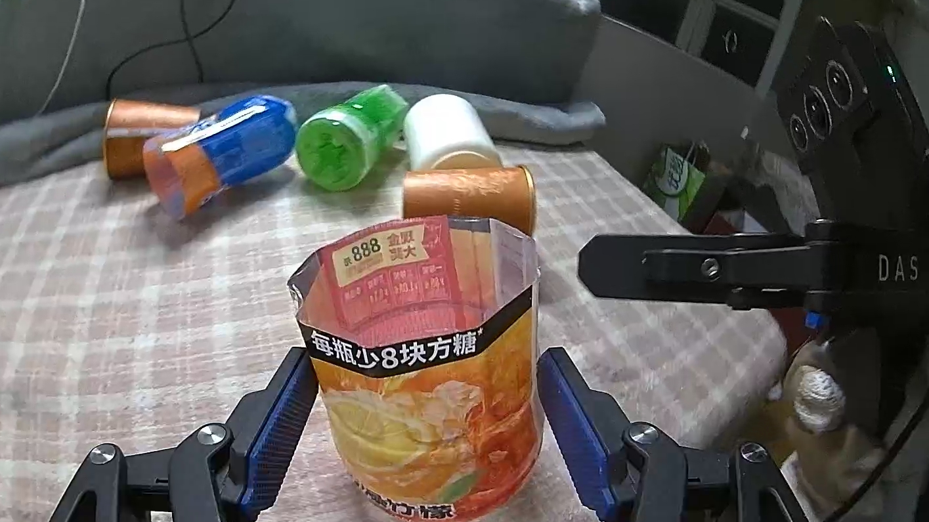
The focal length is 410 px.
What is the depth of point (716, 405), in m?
0.215
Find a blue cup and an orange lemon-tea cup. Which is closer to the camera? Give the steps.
Blue cup: pixel (226, 151), depth ≈ 25.9 cm
Orange lemon-tea cup: pixel (430, 371), depth ≈ 9.3 cm
Depths: 9.3 < 25.9
Closer to the camera: orange lemon-tea cup
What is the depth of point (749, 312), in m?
0.302
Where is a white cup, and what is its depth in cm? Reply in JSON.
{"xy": [450, 134], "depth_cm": 29.6}
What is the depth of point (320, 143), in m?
0.300
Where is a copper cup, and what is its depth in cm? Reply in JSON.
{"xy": [469, 194], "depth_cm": 25.3}
